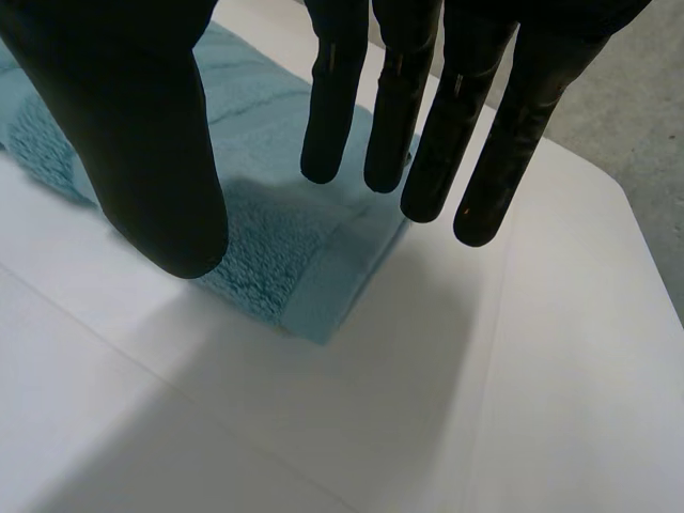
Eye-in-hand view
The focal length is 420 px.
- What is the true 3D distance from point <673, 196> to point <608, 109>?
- 13.6 cm
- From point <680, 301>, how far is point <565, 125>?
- 29.1 cm
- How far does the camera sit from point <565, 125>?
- 52.3 cm
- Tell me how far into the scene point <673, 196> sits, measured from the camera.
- 51.2 cm
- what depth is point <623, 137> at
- 50.5 cm
